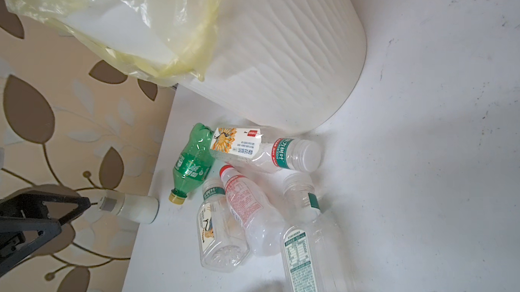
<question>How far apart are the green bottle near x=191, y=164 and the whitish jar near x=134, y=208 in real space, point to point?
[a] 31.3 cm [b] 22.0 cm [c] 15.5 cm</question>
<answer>b</answer>
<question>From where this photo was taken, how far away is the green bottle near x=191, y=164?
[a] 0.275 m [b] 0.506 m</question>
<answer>b</answer>
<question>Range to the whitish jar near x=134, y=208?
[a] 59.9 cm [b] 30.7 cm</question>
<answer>a</answer>
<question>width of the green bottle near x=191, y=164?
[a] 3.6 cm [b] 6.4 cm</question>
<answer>b</answer>
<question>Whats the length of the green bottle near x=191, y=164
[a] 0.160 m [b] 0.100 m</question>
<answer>a</answer>
